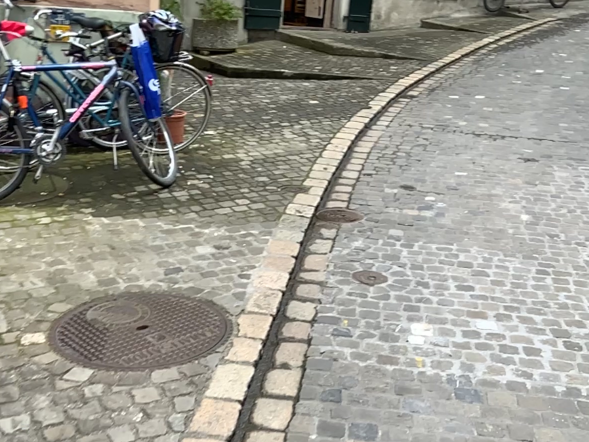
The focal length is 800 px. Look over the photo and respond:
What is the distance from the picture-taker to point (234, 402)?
8.98 ft

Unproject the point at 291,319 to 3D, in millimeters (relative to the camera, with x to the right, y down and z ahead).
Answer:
(-15, 430, 3474)

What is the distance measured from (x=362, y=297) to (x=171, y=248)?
1051 millimetres

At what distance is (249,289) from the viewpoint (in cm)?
366

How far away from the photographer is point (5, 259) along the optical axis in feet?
12.9

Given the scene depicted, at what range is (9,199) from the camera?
4.79 metres

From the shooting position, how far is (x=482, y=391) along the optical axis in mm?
2976

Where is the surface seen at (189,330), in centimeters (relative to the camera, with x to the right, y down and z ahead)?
(-43, 45, 324)

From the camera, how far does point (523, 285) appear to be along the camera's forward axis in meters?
3.96

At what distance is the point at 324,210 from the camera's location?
16.0 ft

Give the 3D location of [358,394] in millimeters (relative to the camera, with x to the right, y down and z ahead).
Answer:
(236, 638, 2909)

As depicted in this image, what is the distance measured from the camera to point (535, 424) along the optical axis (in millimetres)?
2767

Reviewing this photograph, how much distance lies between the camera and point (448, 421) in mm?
2768
